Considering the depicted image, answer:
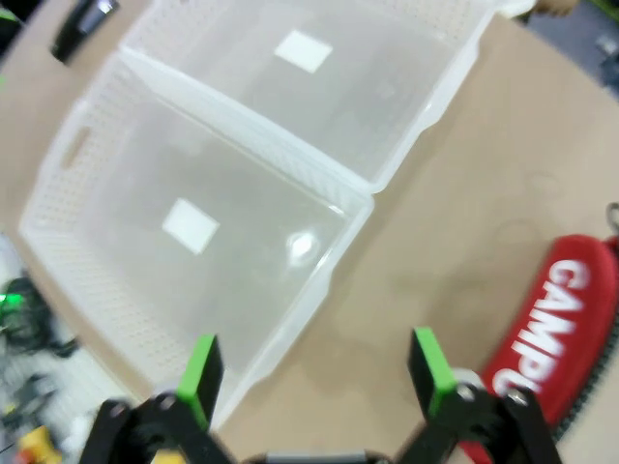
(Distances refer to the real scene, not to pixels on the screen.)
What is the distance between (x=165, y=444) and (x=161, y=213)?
0.925 feet

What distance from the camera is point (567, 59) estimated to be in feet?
0.918

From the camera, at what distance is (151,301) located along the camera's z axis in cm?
32.6

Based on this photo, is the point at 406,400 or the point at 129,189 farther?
the point at 129,189

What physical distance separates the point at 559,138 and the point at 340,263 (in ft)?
0.834

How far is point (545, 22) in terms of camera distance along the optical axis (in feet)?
3.587

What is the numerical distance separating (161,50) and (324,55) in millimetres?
173

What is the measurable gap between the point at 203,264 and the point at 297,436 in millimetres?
187

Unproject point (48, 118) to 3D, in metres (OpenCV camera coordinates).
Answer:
(-0.367, -0.168, 0.373)

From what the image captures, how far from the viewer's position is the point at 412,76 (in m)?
0.302

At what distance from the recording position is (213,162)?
324 mm

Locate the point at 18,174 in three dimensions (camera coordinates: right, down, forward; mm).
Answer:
(-424, -93, 377)

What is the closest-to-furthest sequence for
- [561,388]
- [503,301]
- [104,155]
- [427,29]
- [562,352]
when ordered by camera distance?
[561,388], [562,352], [503,301], [427,29], [104,155]

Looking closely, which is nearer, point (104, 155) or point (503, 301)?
point (503, 301)

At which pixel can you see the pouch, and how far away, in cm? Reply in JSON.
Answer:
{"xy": [562, 320], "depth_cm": 22.3}

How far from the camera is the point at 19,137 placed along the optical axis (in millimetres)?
383

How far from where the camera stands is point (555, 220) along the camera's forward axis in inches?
10.75

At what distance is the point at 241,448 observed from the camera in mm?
303
